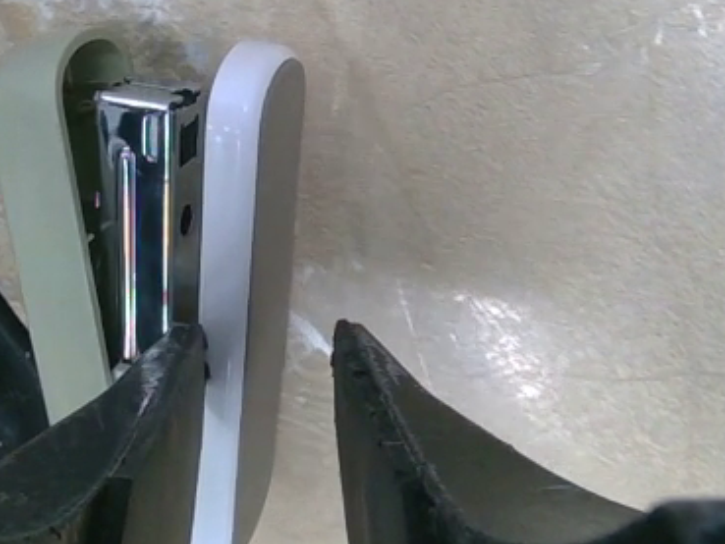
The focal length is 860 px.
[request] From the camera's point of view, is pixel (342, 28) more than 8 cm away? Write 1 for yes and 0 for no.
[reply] 1
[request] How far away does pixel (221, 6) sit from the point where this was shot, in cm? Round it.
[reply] 15 cm
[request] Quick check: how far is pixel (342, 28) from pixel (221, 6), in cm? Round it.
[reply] 2 cm
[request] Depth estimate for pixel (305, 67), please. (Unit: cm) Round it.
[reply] 15 cm
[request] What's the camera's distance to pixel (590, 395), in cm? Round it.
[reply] 17 cm
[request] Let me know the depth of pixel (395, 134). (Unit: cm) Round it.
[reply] 15 cm
